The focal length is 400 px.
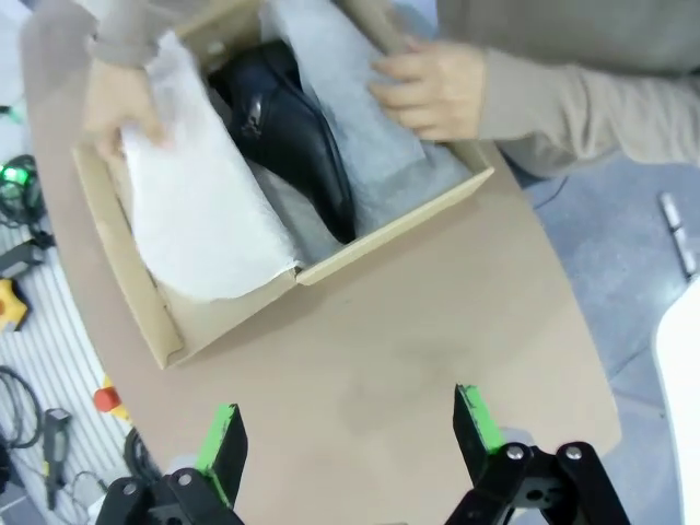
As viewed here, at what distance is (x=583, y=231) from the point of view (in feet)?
3.942

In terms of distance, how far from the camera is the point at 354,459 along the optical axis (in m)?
0.445

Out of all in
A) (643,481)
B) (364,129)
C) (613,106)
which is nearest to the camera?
(613,106)

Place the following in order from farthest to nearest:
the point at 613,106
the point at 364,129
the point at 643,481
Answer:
the point at 643,481 > the point at 364,129 > the point at 613,106

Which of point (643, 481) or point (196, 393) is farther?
point (643, 481)

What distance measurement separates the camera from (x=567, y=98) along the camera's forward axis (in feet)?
0.906

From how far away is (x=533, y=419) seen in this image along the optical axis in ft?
1.329

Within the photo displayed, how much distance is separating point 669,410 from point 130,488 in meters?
0.568

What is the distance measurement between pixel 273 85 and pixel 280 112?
0.104 ft

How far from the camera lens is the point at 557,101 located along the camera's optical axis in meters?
0.280

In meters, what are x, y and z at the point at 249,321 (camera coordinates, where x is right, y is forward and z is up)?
(-0.110, 0.478, -0.056)

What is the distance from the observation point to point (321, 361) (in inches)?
18.08

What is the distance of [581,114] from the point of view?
28.1 cm

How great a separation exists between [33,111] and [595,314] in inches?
65.72

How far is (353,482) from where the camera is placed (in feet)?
1.456

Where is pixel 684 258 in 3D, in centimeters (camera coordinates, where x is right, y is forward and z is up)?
(128.5, 108.8, 6.2)

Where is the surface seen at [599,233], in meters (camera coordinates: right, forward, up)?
(0.909, 1.188, 0.146)

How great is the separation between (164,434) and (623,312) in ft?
4.656

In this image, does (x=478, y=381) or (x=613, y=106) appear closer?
(x=613, y=106)

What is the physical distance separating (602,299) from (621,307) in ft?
0.297

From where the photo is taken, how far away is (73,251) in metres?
0.531

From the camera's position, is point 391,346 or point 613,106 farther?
point 391,346

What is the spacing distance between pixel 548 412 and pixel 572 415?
33 mm
